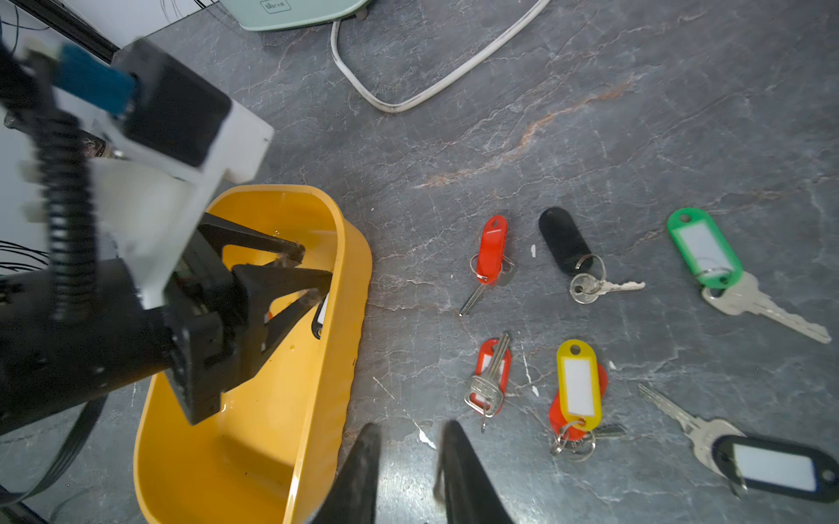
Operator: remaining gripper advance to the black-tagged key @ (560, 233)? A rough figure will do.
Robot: approx. 13 centimeters
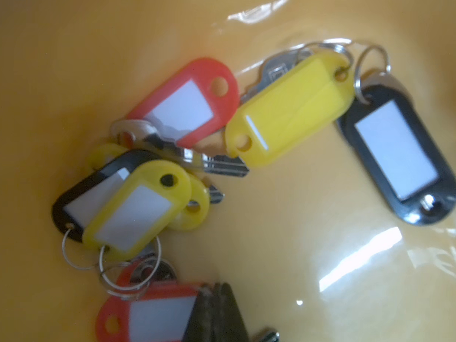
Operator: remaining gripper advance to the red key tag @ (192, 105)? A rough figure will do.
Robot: approx. 2 centimeters
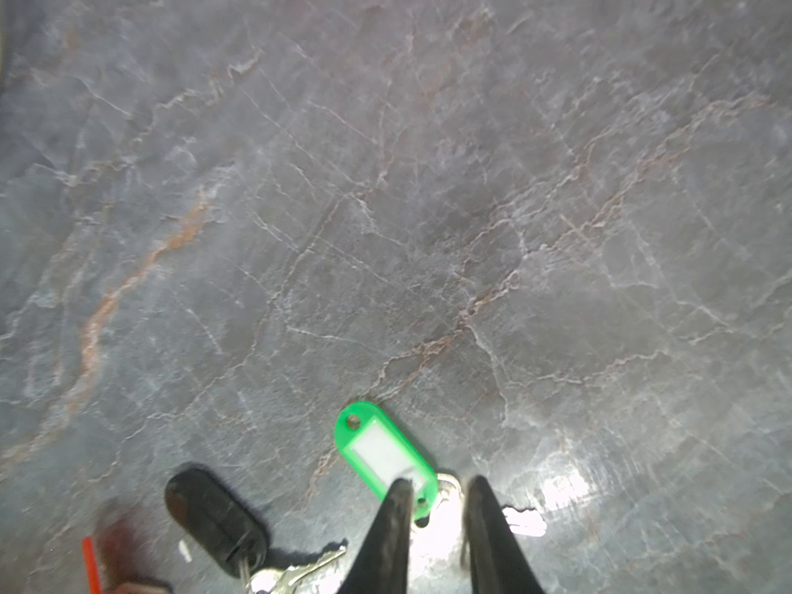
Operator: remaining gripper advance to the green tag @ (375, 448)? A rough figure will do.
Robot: approx. 3 centimeters
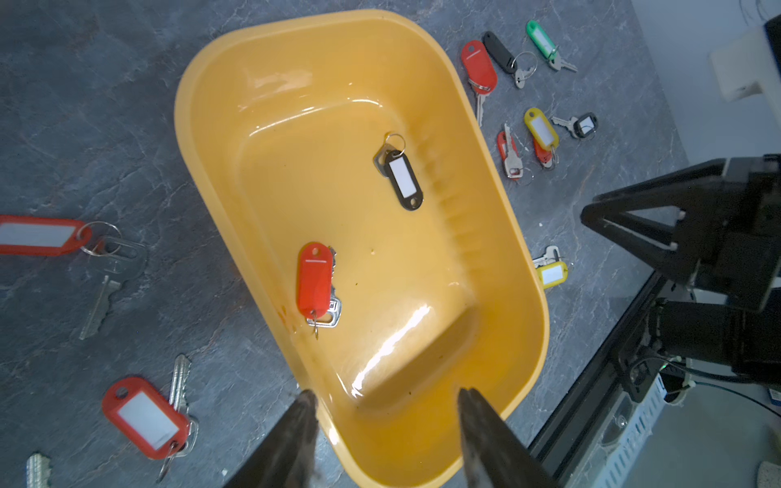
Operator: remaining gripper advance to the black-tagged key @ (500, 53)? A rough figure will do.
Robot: approx. 28 centimeters
